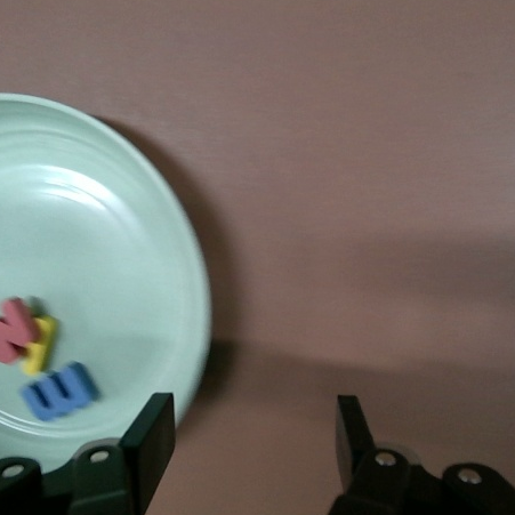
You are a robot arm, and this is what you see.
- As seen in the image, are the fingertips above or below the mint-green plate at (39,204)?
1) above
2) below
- 2) below
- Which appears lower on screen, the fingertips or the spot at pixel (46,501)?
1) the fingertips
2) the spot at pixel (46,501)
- 2) the spot at pixel (46,501)
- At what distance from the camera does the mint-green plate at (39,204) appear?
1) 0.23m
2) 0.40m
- 1) 0.23m
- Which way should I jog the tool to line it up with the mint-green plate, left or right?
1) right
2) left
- 2) left
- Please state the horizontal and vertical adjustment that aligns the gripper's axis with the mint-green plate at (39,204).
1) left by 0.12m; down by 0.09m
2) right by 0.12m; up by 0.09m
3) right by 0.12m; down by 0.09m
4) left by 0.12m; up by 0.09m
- 4) left by 0.12m; up by 0.09m
